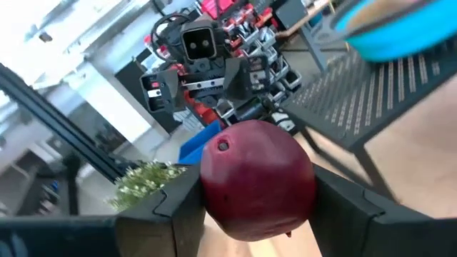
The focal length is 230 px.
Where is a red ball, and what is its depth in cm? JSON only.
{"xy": [258, 173], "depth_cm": 7.8}
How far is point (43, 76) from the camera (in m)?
4.287
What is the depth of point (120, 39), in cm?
446.2
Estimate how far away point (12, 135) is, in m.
4.539
